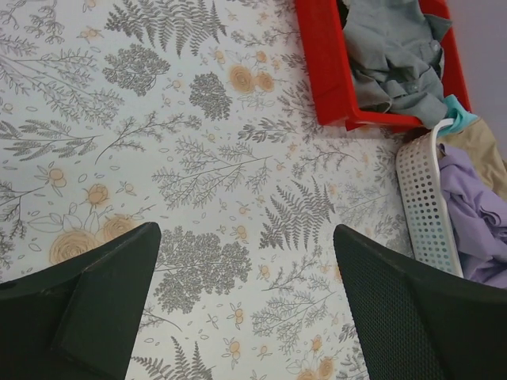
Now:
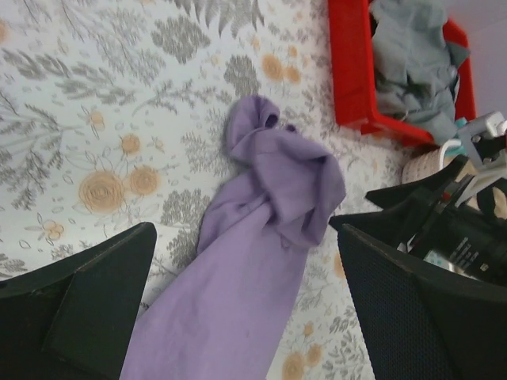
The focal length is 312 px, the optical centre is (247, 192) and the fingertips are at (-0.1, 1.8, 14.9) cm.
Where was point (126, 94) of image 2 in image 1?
[85, 142]
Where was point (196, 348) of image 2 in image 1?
out of view
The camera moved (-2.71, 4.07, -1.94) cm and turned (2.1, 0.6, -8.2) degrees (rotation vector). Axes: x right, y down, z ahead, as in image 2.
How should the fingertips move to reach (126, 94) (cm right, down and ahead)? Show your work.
Same point in image 1: (85, 142)
Lens distortion: small
Corrected for the turn = (85, 142) rotated by (-2.1, -0.6, 8.2) degrees = (90, 131)
Disparity in y = 131 - 94 = 37 px
Pixels from centre = 131 - 192 = -61 px
Depth = (focal length × move down - pixels from centre × move ahead) / disparity = (312 × 4.07 - (-61) × (-1.94)) / 37 = (1269.84 - 118.34) / 37 = 1151.5 / 37 = 31.1 cm
Right of the camera ≈ -12.2 cm
Down from the camera ≈ -9.9 cm
Offset = (right, down, depth) - fingertips = (-12.2, -9.9, 31.1) - (-0.1, 1.8, 14.9) = (-12.1, -11.7, 16.2) cm
Between the fingers? no
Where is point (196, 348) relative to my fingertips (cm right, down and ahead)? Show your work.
Same point in image 1: out of view, so can't triangulate
Estimated depth ≈ 30.7 cm
Right of the camera = (x - centre x) × depth / focal length = (196 - 247) × 30.7 / 312 = -5.0 cm
Down from the camera = (y - centre y) × depth / focal length = (348 - 192) × 30.7 / 312 = 15.3 cm
Offset = (right, down, depth) - fingertips = (-5.0, 15.3, 30.7) - (-0.1, 1.8, 14.9) = (-4.9, 13.5, 15.8) cm
Between the fingers? no
